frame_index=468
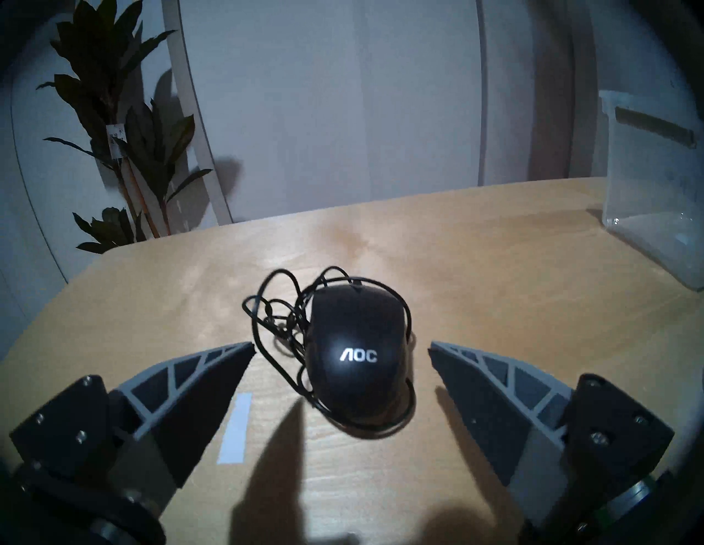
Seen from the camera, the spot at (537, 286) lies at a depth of 8.2 inches.
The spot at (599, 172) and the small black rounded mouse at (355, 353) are 79.8 inches apart.
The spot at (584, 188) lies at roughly 15.5 inches from the camera.
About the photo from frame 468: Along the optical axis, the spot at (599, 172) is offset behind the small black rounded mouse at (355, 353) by 47.1 inches.
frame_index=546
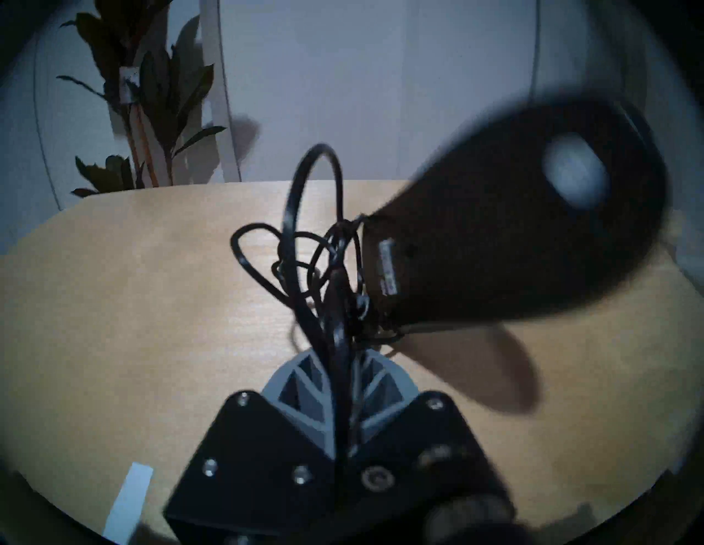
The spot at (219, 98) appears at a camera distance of 40.9 inches.
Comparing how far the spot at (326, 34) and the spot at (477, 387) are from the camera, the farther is the spot at (326, 34).
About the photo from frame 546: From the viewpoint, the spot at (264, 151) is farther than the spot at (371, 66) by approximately 7.8 inches.
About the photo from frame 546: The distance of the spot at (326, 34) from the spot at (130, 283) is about 50.2 inches.
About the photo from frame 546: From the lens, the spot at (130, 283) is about 6.5 inches away.
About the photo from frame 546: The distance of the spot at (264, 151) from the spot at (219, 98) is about 11.7 inches.
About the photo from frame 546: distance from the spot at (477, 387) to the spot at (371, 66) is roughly 51.6 inches
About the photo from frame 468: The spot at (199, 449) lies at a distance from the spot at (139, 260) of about 15.7 inches.
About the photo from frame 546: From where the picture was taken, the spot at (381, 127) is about 46.3 inches away.
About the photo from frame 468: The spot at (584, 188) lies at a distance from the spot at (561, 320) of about 15.0 inches.
